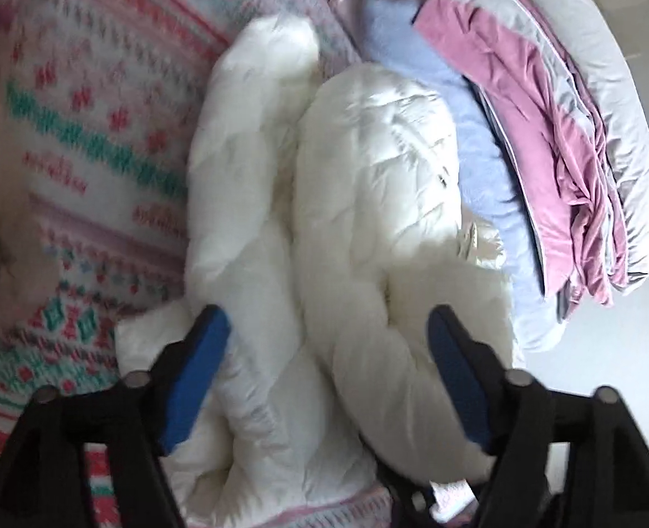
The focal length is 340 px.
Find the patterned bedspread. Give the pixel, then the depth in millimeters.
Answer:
[79, 107], 141 millimeters

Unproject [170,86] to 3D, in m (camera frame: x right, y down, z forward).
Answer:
(-0.105, -0.117, 0.190)

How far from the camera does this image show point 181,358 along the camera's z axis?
9.1 centimetres

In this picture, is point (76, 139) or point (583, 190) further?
point (583, 190)

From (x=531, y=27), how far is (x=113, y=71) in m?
0.539

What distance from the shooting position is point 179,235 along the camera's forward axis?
192 mm

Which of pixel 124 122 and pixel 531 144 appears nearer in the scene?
pixel 124 122

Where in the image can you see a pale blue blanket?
[450, 95]

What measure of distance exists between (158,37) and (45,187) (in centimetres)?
13.7

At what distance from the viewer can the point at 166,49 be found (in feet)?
0.613

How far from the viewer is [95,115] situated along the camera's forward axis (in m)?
0.149

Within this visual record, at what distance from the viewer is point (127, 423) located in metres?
0.064

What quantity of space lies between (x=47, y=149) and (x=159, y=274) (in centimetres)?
9.6

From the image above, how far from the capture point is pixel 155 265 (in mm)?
177

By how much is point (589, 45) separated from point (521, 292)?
534mm

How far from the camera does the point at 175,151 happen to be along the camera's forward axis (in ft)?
0.632

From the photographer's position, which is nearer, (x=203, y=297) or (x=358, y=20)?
(x=203, y=297)

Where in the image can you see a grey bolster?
[588,29]

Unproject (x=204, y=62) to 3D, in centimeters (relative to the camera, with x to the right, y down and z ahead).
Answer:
(-9.2, -15.0, 21.4)

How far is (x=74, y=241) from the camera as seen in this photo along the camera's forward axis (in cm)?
14.0
